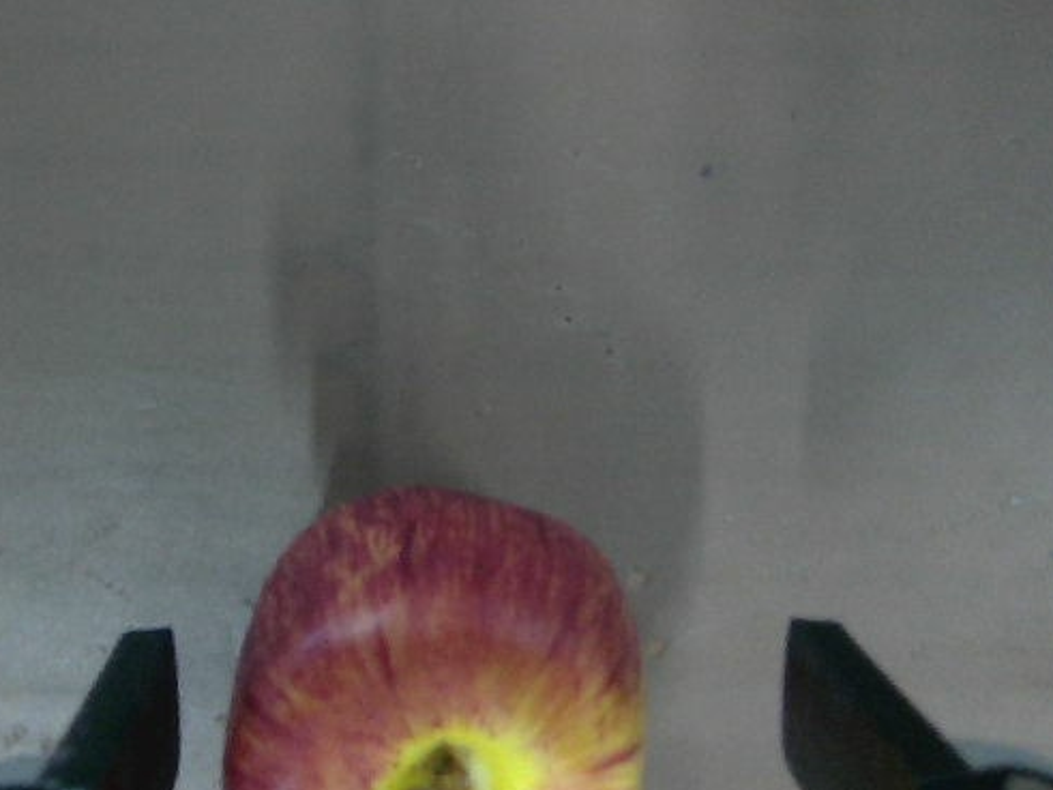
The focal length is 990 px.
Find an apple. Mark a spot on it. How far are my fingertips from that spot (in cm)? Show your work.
Where the fingertips would meet: at (476, 656), depth ≈ 16.0 cm
Apple: at (442, 653), depth ≈ 12.7 cm
Ahead = object depth − fingertip depth = 12.7 − 16.0 = -3.3 cm
Right of the fingertips ≈ -0.7 cm
Down from the fingertips ≈ -1.2 cm
Distance = √(ahead² + right² + down²) = √((-3.3)² + (-0.7)² + (-1.2)²) = 3.6 cm
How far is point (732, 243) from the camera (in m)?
0.180
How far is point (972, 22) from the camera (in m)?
0.177
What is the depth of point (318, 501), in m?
0.184
